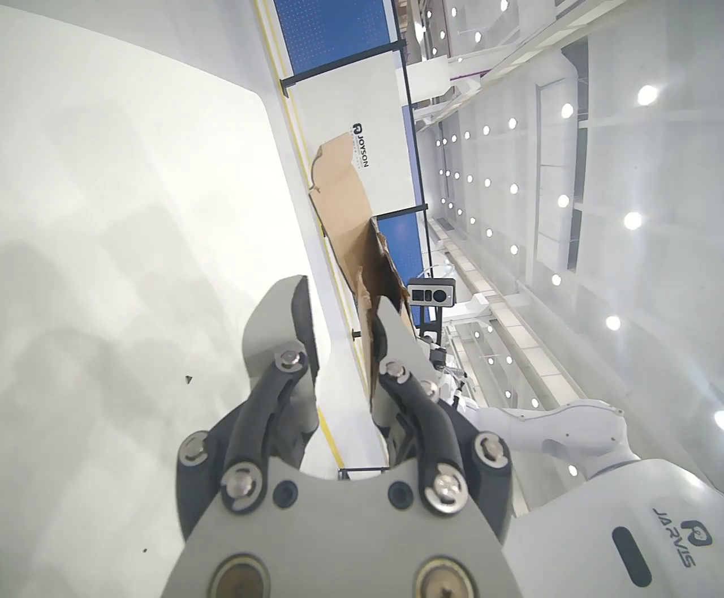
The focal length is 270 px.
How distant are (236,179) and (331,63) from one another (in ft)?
9.37

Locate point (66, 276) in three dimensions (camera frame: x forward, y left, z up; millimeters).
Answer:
(158, 174, 18)

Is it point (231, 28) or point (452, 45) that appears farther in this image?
point (452, 45)

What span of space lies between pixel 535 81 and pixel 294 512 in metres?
6.70

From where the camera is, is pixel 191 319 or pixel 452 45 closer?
pixel 191 319

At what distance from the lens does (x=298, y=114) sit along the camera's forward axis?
8.647 ft

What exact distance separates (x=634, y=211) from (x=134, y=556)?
17.529ft

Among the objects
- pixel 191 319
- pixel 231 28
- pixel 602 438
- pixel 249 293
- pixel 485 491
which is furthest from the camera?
pixel 231 28

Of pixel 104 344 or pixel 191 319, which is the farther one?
pixel 191 319

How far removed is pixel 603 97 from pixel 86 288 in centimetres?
569.9

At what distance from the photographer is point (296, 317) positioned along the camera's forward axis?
0.364 feet

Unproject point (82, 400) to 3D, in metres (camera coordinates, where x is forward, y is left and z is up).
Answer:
(0.156, 0.163, -0.059)

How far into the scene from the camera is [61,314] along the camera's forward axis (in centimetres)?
15.3

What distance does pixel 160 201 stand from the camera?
0.797ft

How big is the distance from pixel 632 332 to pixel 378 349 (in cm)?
548.4

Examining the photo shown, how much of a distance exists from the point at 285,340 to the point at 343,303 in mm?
3409

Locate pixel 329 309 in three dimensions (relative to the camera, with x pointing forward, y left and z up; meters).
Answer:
(2.938, 0.178, -0.056)

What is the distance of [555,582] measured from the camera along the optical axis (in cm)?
30.8

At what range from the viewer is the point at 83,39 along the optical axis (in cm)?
17.3

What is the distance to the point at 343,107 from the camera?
2548 millimetres

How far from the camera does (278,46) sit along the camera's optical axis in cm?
237.9

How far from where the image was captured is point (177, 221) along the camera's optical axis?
26.2 centimetres

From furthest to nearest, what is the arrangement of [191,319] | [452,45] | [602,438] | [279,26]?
[452,45] → [279,26] → [602,438] → [191,319]
